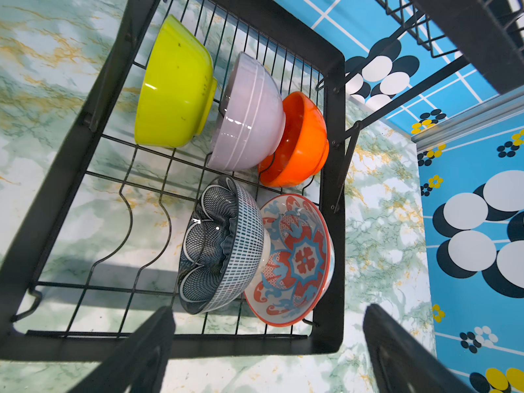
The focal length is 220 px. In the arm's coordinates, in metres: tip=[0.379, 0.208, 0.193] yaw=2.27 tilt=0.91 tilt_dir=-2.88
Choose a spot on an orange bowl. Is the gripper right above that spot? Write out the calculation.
Orange bowl: at (297, 160)
Going straight down, the gripper lands at: (211, 299)
Error right in the image ≈ 0.078 m
Error up in the image ≈ 0.122 m
Image right, in the arm's axes = (cos(yaw), sin(yaw)) = (cos(2.27), sin(2.27)) = (-0.644, 0.765)
Image up, in the arm's axes = (-sin(yaw), cos(yaw)) = (-0.765, -0.644)
Move = error right · image right + error up · image up = 0.078 · (-0.644, 0.765) + 0.122 · (-0.765, -0.644) = (-0.144, -0.019) m
Goal = tip + move = (0.379, 0.208) + (-0.144, -0.019) = (0.235, 0.189) m
Distance to move = √((-0.144)² + (-0.019)²) = 0.145 m
Lined up (within 0.02 m)? 0.145 ≥ 0.02, so no
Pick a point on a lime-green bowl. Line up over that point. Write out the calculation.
Lime-green bowl: at (179, 86)
Going straight down, the gripper lands at: (211, 299)
Error right in the image ≈ -0.044 m
Error up in the image ≈ 0.151 m
Image right, in the arm's axes = (cos(yaw), sin(yaw)) = (cos(2.27), sin(2.27)) = (-0.644, 0.765)
Image up, in the arm's axes = (-sin(yaw), cos(yaw)) = (-0.765, -0.644)
Move = error right · image right + error up · image up = -0.044 · (-0.644, 0.765) + 0.151 · (-0.765, -0.644) = (-0.087, -0.131) m
Goal = tip + move = (0.379, 0.208) + (-0.087, -0.131) = (0.292, 0.077) m
Distance to move = √((-0.087)² + (-0.131)²) = 0.157 m
Lined up already (within 0.02 m)? 0.157 ≥ 0.02, so no
